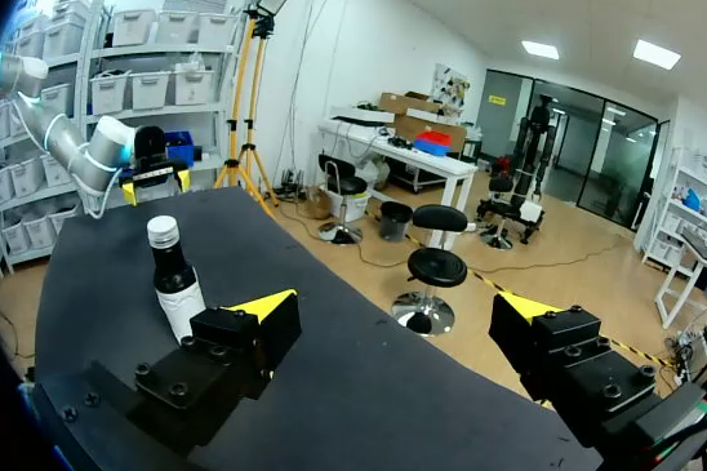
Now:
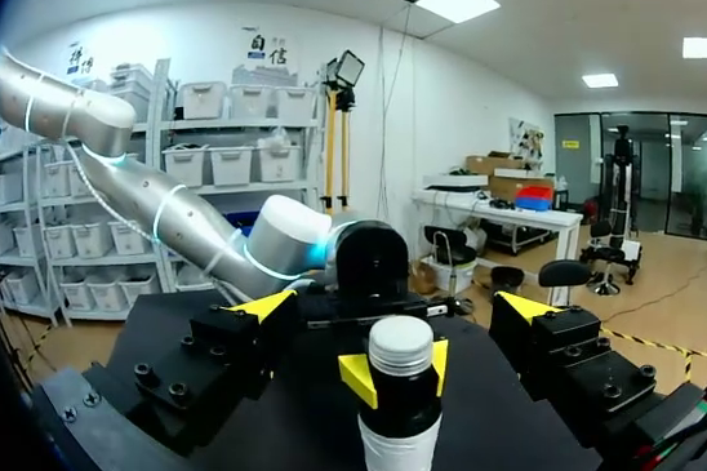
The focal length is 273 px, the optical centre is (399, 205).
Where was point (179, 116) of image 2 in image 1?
[109, 43]
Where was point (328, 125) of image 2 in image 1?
[242, 52]
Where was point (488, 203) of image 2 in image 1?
[386, 139]
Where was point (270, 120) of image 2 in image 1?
[190, 45]
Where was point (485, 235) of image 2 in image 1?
[389, 170]
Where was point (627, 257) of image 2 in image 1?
[524, 217]
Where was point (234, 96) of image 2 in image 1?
[160, 21]
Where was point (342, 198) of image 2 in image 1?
[249, 121]
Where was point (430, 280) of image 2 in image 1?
[325, 207]
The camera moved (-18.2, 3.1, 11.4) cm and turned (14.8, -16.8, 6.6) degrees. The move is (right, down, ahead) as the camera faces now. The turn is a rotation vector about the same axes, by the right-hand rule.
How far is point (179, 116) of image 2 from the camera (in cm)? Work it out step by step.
Match in image 1: (109, 43)
Lens distortion: too large to triangulate
Estimated depth ≈ 126.4 cm
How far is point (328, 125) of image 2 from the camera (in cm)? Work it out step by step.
Match in image 1: (242, 52)
Lens distortion: too large to triangulate
Estimated depth ≈ 172.7 cm
